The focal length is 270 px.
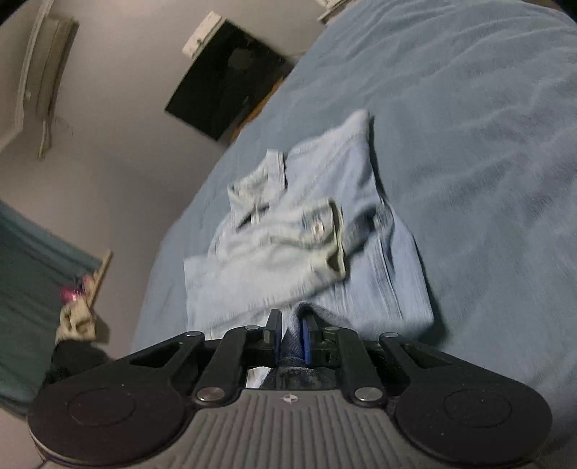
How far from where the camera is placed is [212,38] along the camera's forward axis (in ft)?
3.740

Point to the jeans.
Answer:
(296,245)

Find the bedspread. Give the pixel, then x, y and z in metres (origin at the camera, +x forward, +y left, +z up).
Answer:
(469, 144), at (0.219, -0.187, 0.117)

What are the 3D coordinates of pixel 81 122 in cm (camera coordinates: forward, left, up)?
(155.5, 176.3, 114.2)

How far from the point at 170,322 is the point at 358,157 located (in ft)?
2.111

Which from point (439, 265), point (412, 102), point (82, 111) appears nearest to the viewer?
point (439, 265)

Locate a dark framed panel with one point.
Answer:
(224, 79)

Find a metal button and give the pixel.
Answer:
(319,227)

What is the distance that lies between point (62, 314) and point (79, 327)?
23.6cm

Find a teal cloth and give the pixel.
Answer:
(29, 289)

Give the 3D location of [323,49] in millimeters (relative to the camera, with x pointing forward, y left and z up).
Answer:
(632, -100, 623)

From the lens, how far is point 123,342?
1632 millimetres

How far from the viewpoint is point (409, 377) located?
62 millimetres

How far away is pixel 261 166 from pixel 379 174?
0.367m

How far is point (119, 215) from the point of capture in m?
1.998

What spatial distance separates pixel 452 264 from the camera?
0.202 metres

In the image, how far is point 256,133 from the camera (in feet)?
2.586

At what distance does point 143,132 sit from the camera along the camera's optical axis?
5.722 ft

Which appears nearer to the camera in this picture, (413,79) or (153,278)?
(413,79)

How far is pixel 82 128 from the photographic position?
1607mm

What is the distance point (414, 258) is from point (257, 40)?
1.608 m

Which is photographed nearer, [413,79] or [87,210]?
[413,79]
